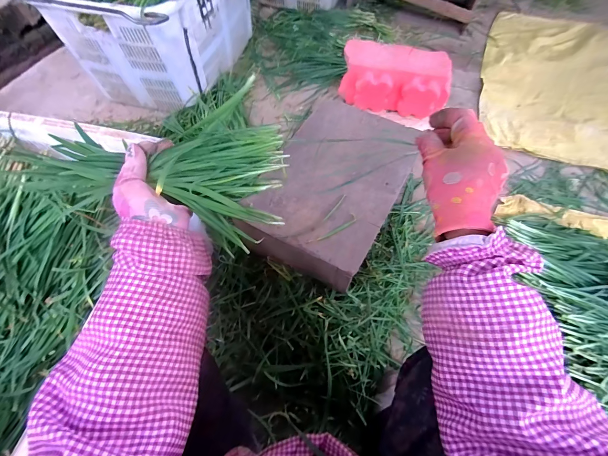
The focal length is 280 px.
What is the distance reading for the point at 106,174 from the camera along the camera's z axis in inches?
12.15

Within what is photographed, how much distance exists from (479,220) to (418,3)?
4.672ft

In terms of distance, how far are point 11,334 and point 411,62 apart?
114.3cm

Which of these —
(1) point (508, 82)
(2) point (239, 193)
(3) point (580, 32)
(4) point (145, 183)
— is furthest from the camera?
(3) point (580, 32)

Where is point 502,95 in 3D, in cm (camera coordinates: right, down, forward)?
(77.1, -51.5, 108.8)

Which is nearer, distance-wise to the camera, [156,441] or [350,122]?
[156,441]

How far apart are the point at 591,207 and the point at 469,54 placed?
787 mm

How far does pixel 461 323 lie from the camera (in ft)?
0.848

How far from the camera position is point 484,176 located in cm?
26.7

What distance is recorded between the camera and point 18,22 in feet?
4.200

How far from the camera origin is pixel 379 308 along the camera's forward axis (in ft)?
2.104

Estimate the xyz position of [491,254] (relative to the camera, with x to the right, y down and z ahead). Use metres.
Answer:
(0.168, 0.024, 0.250)

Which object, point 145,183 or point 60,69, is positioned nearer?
point 145,183

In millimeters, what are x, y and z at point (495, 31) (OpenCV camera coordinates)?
(842, -865, 1233)

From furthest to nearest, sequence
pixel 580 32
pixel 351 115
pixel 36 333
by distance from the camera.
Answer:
pixel 580 32
pixel 351 115
pixel 36 333

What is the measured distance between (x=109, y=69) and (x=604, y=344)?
1.447 meters

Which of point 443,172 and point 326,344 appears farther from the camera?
point 326,344

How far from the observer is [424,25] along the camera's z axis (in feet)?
4.145

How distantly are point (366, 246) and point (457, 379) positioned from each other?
315 millimetres

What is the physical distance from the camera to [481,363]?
9.56 inches

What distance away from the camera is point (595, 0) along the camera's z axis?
1430mm

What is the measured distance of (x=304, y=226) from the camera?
0.577 meters

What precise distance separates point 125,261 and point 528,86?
4.846 feet
